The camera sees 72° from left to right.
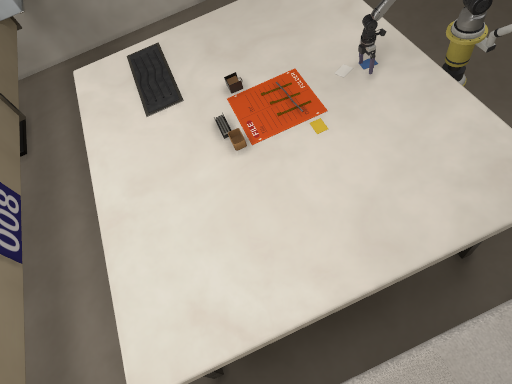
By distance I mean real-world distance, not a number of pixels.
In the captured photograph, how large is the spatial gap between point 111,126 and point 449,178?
166.6cm

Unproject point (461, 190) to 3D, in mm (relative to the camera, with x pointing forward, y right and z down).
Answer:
(1368, 791, -6)

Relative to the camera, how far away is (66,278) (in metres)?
2.415

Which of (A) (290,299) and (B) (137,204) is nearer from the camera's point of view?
(A) (290,299)

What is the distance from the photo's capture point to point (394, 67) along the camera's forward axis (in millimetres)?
1760

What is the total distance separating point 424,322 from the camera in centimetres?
186.8

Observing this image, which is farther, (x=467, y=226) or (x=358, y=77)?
(x=358, y=77)

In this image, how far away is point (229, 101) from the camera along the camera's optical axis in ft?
6.078

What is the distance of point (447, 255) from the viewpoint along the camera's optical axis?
1270mm

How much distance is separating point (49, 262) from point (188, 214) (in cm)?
156.0

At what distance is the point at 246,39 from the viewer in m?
2.098

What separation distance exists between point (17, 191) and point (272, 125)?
1.391 meters

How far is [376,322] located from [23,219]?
263.9 cm

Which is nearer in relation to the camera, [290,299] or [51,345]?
[290,299]

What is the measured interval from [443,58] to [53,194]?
3262mm

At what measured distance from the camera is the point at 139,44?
228.1cm

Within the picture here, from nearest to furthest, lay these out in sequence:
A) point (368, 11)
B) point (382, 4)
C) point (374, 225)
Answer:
point (374, 225) → point (382, 4) → point (368, 11)

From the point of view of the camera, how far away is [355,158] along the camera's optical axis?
1.532 meters

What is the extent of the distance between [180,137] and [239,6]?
107.8 centimetres

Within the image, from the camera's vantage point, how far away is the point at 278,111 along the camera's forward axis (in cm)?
175.1

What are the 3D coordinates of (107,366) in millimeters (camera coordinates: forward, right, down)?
(2063, -862, 1013)

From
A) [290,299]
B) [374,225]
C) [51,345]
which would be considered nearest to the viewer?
[290,299]

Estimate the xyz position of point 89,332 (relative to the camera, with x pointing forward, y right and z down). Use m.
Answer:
(2.188, -1.025, 0.865)
